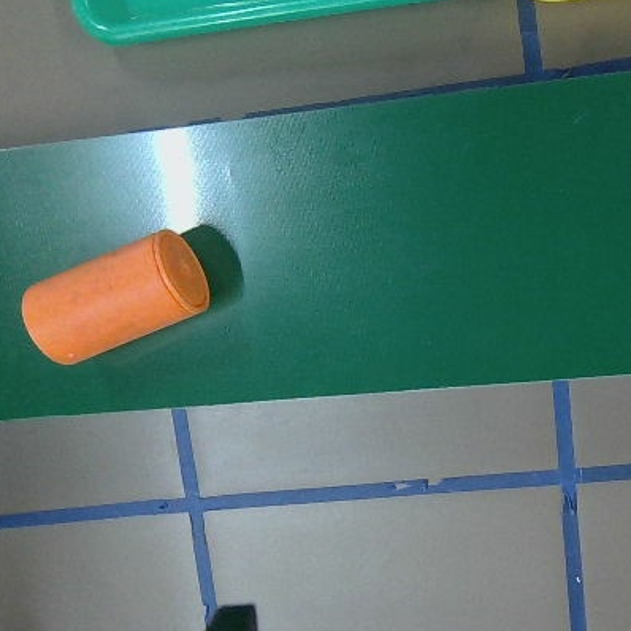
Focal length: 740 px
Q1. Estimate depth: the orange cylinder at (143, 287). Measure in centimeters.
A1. 37.1 cm.

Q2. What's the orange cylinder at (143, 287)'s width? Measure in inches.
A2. 1.8 in.

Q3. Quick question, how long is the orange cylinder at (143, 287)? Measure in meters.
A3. 0.094 m.

